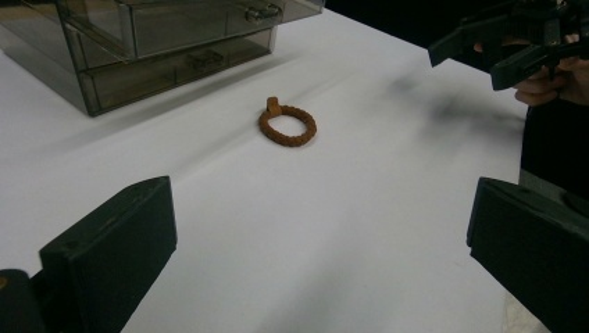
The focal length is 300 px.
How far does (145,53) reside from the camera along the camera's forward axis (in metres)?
0.17

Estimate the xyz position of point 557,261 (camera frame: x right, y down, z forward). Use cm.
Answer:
(5.6, 2.0, 6.4)

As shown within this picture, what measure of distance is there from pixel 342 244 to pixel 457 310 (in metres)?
0.08

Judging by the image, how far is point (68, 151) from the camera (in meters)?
0.20

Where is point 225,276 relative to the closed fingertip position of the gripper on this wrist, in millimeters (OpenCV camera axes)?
(-47, 53, 52)

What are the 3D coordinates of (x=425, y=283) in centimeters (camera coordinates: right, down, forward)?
(8.2, 7.3, 18.8)

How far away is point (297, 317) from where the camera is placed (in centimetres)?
15.8

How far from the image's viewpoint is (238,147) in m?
0.24

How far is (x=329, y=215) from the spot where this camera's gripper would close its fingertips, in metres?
0.10

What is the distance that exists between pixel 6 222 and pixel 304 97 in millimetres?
256

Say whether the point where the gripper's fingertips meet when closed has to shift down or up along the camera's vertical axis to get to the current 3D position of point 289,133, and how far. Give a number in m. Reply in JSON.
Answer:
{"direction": "up", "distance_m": 0.037}

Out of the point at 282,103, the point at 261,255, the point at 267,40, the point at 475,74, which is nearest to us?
the point at 261,255

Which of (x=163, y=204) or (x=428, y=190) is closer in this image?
(x=163, y=204)

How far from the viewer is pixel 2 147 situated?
0.644 ft

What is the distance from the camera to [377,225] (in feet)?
0.71

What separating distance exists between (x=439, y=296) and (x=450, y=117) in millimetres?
251

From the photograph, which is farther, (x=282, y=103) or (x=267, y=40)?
(x=267, y=40)

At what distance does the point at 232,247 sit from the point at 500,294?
17.4cm

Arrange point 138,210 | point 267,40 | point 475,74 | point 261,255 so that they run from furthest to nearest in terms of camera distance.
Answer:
point 475,74 > point 267,40 > point 261,255 > point 138,210

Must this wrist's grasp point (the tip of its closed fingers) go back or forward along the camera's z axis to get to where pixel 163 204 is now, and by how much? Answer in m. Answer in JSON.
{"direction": "back", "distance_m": 0.033}

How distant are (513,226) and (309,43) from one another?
0.42 metres

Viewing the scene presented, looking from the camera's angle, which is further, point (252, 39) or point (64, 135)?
point (252, 39)

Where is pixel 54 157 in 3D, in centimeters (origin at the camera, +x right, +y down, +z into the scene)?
(-16.0, -0.6, 19.9)

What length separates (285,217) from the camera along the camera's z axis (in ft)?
0.67

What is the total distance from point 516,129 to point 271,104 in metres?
0.32

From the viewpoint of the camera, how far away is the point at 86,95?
0.718 feet

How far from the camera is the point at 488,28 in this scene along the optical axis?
316mm
